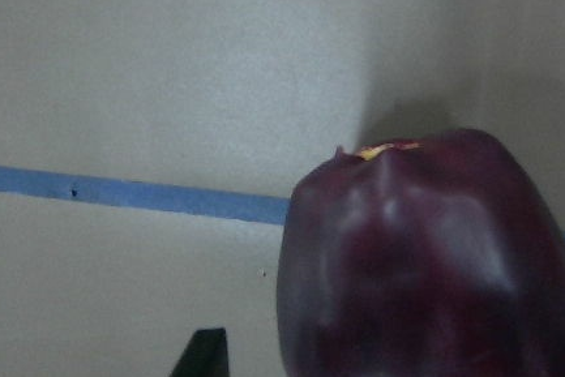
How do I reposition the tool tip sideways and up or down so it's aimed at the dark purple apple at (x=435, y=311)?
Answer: 0.003 meters to the right and 0.023 meters up
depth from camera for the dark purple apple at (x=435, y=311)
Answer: 0.124 meters
